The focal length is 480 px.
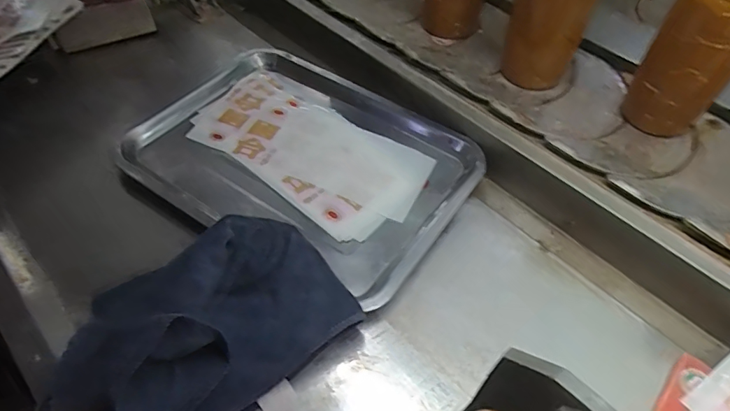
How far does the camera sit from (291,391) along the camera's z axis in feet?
1.23

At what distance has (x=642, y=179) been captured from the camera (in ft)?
1.63

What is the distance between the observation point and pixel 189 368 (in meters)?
0.34

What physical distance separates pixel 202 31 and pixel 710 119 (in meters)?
0.69

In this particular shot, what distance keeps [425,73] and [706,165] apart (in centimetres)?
33.1

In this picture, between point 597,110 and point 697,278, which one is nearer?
point 697,278

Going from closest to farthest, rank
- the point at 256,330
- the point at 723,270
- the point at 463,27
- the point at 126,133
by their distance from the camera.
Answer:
1. the point at 256,330
2. the point at 723,270
3. the point at 126,133
4. the point at 463,27

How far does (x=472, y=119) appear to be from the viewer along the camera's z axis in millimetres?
560

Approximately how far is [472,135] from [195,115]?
33.1 cm

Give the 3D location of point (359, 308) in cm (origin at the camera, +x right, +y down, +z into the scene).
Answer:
(-0.4, 8.4, 39.1)

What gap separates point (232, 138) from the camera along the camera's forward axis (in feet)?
1.83

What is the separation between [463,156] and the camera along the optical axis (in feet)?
1.76

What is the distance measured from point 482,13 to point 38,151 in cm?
59.6

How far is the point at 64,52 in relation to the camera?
62.1 centimetres

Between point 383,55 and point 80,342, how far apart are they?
471 millimetres

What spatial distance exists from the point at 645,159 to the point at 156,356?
505mm

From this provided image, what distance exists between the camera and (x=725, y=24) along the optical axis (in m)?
0.44

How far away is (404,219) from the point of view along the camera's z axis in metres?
0.49

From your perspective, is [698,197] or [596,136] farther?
[596,136]

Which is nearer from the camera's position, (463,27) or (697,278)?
(697,278)

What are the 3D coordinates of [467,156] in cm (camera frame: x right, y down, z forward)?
(11.5, -5.4, 53.5)

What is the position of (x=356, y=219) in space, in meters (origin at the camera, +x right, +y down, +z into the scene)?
(-0.009, 0.014, 0.491)

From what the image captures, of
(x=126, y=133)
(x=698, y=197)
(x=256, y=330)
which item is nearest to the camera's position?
(x=256, y=330)
